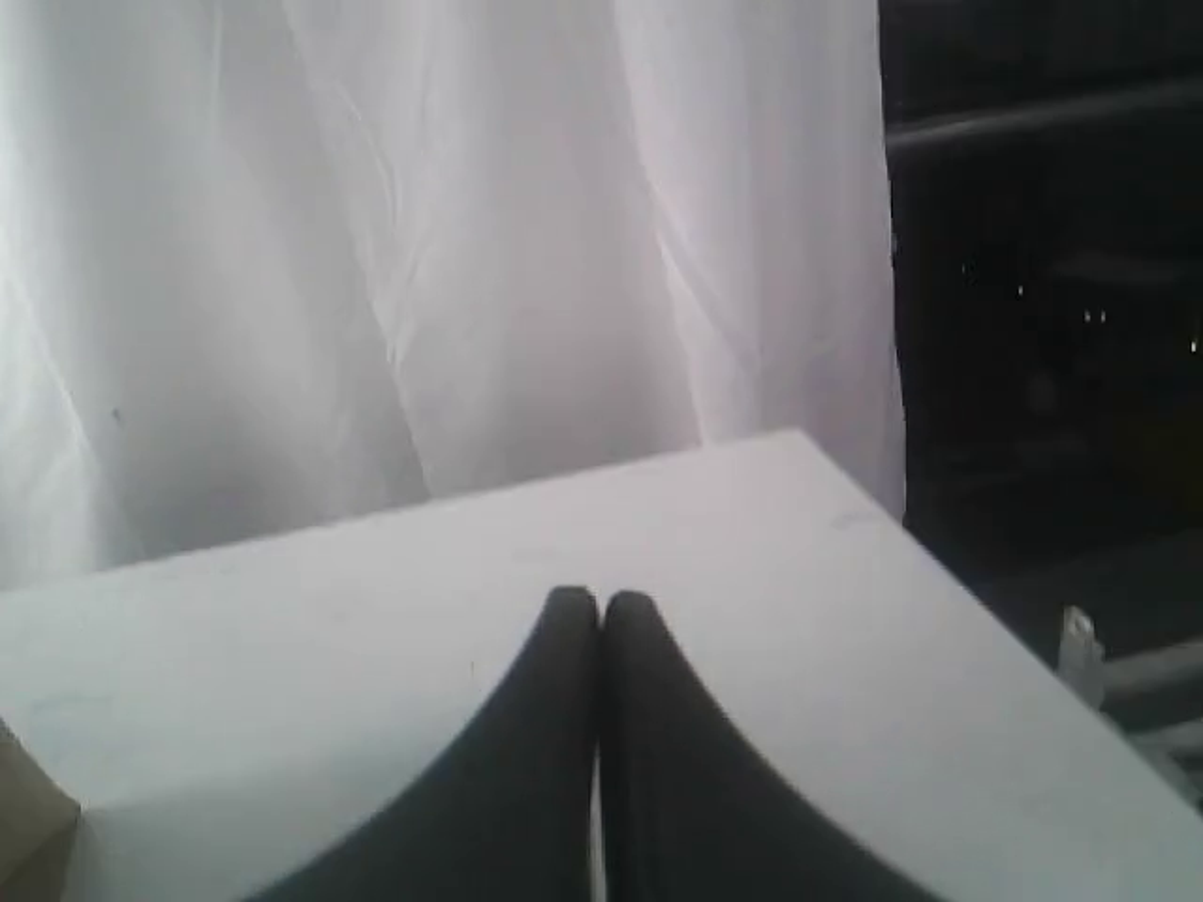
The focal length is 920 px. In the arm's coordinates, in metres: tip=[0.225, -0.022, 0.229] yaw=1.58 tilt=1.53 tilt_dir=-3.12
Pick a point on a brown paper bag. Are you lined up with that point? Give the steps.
Brown paper bag: pixel (40, 816)
Where the gripper would land, going straight down: below the picture
Offset right in the picture ≈ -0.278 m
Offset up in the picture ≈ 0.204 m
Picture right, in the arm's axes = (cos(yaw), sin(yaw)) = (cos(1.58), sin(1.58)) = (-0.009, 1.000)
Picture up, in the arm's axes = (-sin(yaw), cos(yaw)) = (-1.000, -0.009)
Move = offset right × picture right + offset up × picture up = -0.278 × (-0.009, 1.000) + 0.204 × (-1.000, -0.009) = (-0.201, -0.280) m
Target = tip + move = (0.225, -0.022) + (-0.201, -0.280) = (0.024, -0.302) m
Length of the move = √((-0.201)² + (-0.280)²) = 0.345 m
Lined up (within 0.02 m)? 0.345 ≥ 0.02, so no
